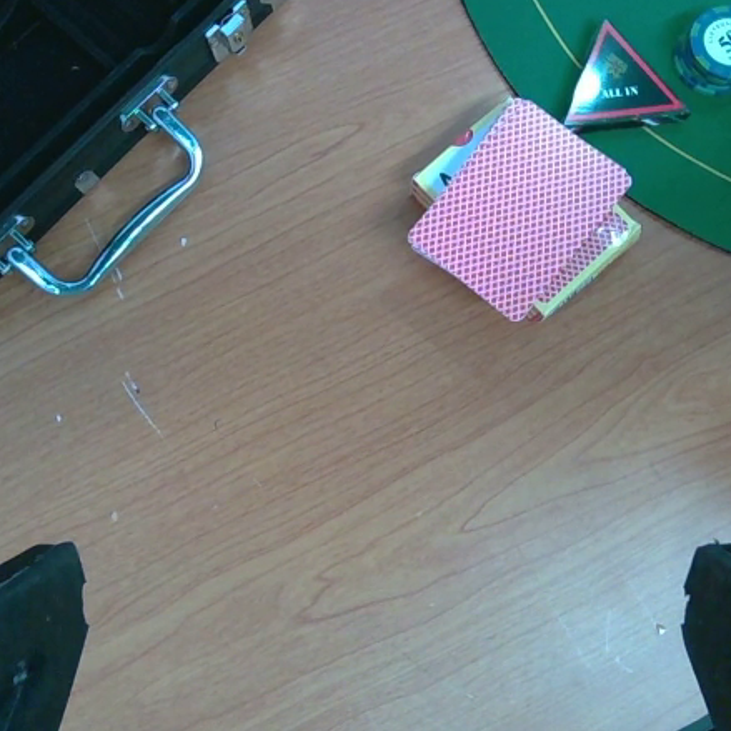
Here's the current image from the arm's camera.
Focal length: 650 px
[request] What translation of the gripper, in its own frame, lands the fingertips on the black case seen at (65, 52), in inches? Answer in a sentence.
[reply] Shift 6.4 inches to the left, 2.8 inches up and 11.3 inches forward.
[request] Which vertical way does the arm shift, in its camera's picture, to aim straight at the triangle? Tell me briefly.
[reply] Looks like up.
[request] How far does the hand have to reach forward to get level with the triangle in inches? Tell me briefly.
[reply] 11.0 inches forward.
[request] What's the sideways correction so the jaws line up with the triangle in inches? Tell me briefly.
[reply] Roughly 4.6 inches to the right for the triangle.
